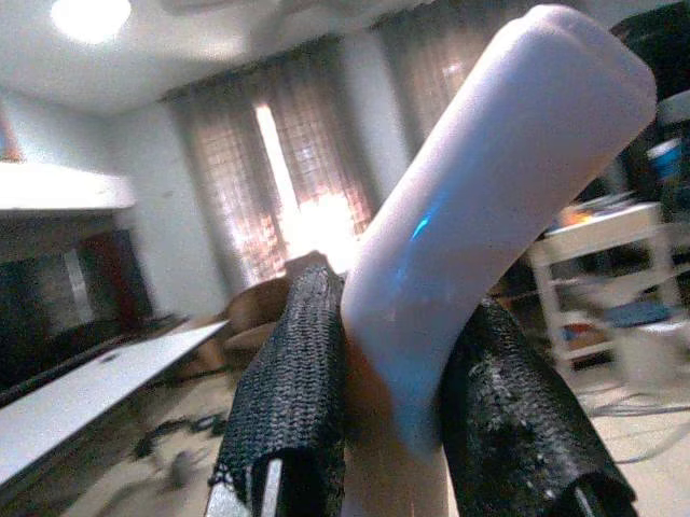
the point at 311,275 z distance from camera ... 3.5 in
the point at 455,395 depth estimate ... 2.6 in
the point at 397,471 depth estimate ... 3.1 in
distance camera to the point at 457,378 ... 2.6 in
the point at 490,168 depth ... 2.5 in
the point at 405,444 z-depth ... 3.0 in
